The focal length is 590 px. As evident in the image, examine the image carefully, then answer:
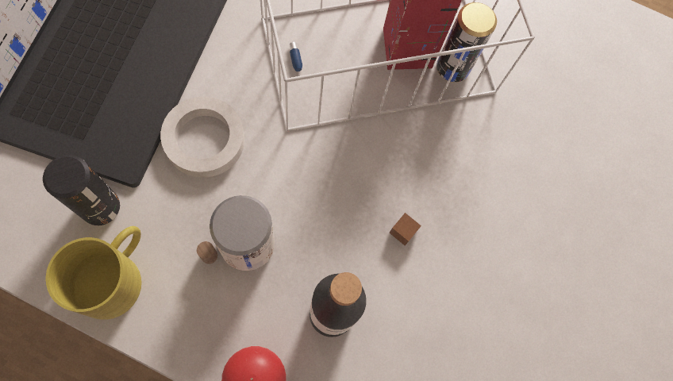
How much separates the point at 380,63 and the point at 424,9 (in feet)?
0.329

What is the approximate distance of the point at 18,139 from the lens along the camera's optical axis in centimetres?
82.2

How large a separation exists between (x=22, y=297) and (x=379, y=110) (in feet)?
1.782

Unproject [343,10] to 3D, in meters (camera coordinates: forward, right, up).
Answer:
(0.934, 0.011, 0.282)

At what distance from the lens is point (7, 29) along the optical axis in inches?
31.72

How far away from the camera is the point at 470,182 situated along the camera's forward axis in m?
0.860

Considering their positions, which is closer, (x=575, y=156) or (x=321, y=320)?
(x=321, y=320)

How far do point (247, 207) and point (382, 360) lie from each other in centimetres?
26.9

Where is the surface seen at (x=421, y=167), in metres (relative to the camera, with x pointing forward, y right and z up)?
(0.862, 0.124, 0.033)

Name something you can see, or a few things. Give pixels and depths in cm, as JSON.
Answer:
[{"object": "can", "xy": [81, 190], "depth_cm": 68.4}, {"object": "cylinder", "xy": [207, 252], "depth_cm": 76.5}, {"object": "plug", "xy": [295, 56], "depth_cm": 88.7}]

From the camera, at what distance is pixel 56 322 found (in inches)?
57.87

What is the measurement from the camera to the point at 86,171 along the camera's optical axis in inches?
27.13

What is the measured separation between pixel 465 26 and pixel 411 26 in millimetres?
71

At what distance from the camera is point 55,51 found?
2.842ft

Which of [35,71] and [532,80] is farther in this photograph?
[532,80]

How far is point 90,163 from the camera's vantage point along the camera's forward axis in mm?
818

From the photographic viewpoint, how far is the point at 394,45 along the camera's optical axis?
842 mm
